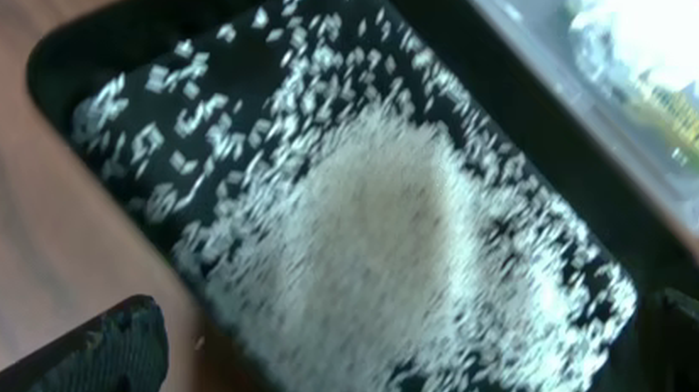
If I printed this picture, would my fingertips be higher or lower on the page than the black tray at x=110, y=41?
Lower
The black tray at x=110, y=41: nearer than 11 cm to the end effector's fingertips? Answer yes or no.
No
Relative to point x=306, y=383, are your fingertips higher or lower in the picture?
Higher
